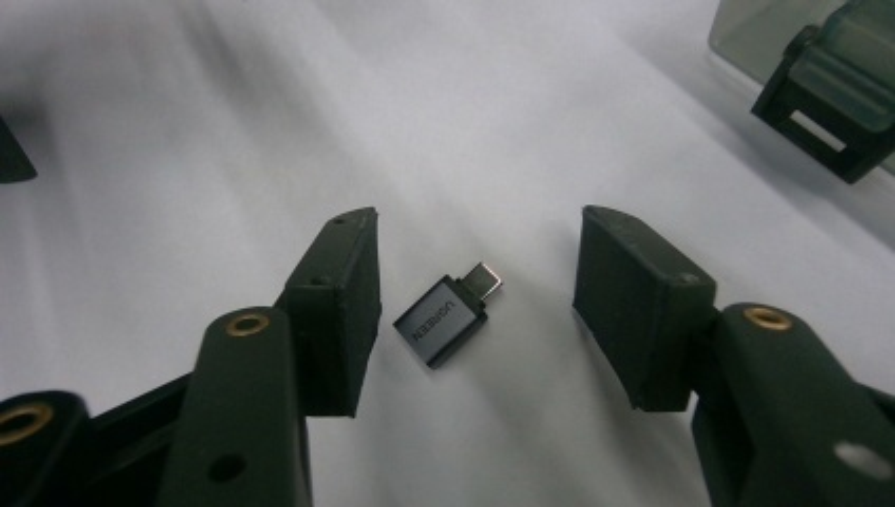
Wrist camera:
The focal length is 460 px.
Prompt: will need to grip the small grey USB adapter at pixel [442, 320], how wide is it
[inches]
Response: 0.6 inches or so.

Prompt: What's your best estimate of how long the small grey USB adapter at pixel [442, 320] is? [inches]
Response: I'd say 1.0 inches.

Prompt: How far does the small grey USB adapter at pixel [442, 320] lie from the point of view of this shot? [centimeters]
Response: Looks like 10.6 centimeters.

